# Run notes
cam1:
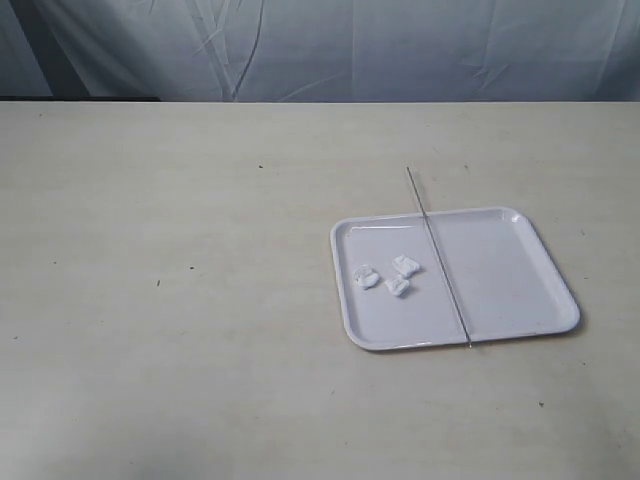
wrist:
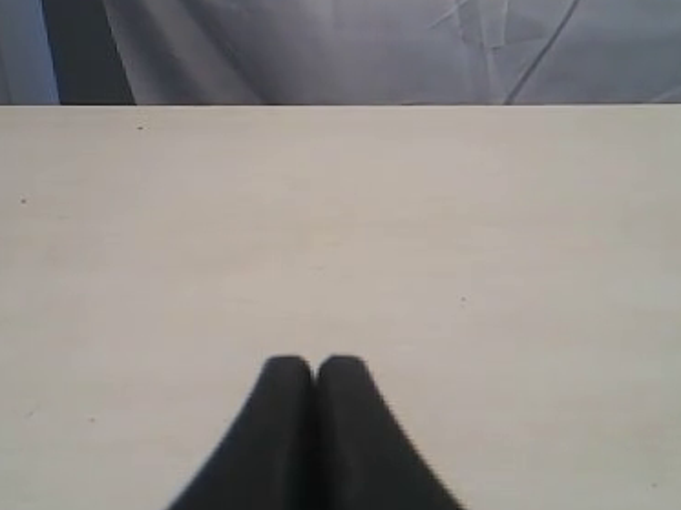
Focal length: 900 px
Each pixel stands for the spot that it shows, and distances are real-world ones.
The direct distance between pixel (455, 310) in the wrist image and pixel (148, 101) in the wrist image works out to 625 millimeters.
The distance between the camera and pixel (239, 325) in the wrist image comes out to 455 millimeters.
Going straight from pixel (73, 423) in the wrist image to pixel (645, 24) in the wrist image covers 616 millimeters.
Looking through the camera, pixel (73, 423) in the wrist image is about 396 millimeters away.
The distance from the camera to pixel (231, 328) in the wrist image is 452 millimeters.
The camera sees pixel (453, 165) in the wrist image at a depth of 603 millimeters.
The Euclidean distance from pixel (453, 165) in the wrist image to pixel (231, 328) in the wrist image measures 223 millimeters.
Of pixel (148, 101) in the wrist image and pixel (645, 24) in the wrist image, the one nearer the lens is pixel (645, 24) in the wrist image.
